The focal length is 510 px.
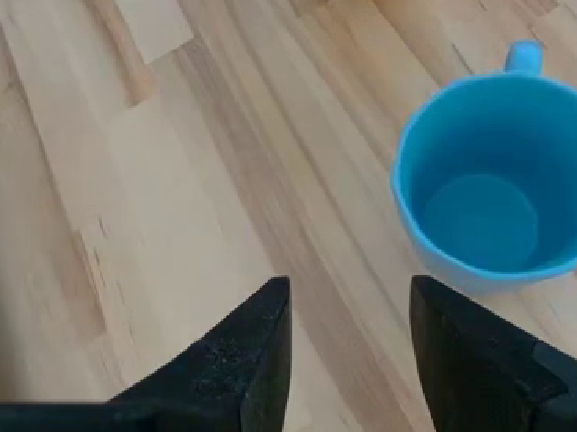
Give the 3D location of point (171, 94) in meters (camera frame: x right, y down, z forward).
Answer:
(-0.082, -0.085, 0.360)

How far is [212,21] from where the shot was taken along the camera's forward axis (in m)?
0.371

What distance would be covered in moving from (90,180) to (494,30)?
11.32 inches

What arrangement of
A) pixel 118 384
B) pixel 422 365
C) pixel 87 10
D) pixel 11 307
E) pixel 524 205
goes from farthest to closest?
pixel 87 10 > pixel 11 307 > pixel 118 384 > pixel 524 205 > pixel 422 365

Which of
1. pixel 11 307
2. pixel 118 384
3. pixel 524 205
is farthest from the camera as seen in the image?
pixel 11 307

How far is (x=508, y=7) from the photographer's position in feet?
1.059

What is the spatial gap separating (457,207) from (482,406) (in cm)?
22.9

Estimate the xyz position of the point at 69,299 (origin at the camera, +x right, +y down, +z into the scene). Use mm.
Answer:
(-140, 54, 331)

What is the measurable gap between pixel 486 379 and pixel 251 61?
1.040 feet

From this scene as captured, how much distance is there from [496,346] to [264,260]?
24.2 centimetres

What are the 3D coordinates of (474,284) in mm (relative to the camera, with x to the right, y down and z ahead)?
(83, 30, 223)

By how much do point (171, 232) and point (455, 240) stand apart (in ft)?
0.573

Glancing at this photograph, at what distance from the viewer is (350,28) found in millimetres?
344

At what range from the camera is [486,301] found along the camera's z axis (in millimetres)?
274

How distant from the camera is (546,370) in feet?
0.211

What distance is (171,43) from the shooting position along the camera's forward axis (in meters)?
0.374

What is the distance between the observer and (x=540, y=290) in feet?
0.885

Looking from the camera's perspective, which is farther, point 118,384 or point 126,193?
point 126,193

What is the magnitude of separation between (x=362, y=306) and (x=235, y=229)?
9.2cm

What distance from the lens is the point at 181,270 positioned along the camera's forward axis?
32.0 cm

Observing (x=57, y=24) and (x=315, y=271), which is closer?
(x=315, y=271)

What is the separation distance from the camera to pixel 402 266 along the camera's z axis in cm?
29.0
